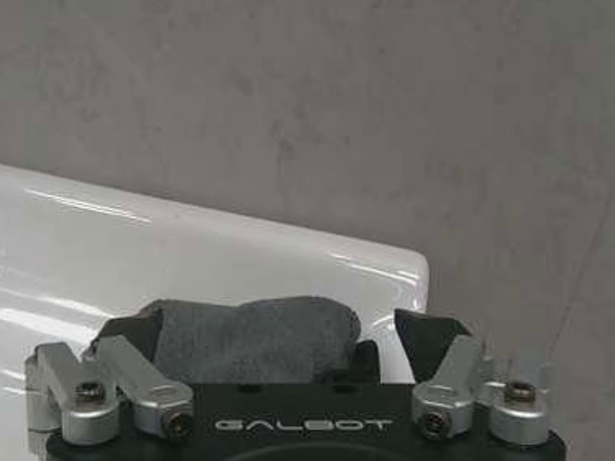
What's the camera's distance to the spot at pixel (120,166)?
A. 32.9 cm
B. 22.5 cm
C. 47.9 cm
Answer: A.
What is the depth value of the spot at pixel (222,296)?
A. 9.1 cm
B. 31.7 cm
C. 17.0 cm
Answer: B.
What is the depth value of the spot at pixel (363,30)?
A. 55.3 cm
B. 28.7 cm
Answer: B.
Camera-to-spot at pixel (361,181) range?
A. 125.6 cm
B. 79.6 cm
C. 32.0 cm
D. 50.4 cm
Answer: C.
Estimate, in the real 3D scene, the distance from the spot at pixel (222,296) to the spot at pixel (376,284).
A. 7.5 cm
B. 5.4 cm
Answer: A.
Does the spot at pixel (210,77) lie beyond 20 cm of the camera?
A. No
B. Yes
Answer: B.
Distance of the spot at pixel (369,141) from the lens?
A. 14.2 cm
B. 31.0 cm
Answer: B.
